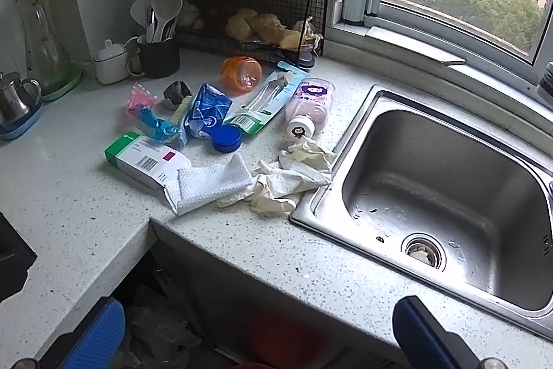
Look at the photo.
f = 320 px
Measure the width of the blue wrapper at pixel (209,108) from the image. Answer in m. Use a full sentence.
Side to side, the width of the blue wrapper at pixel (209,108) is about 0.052 m.

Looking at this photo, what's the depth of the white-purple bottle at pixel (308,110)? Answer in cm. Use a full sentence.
In camera coordinates, the white-purple bottle at pixel (308,110) has a depth of 44.6 cm.

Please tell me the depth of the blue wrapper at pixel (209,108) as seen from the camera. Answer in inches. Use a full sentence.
From the lens, the blue wrapper at pixel (209,108) is about 18.1 in away.

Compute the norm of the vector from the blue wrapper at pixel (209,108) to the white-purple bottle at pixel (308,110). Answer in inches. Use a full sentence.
The actual distance between the blue wrapper at pixel (209,108) and the white-purple bottle at pixel (308,110) is close to 5.8 in.

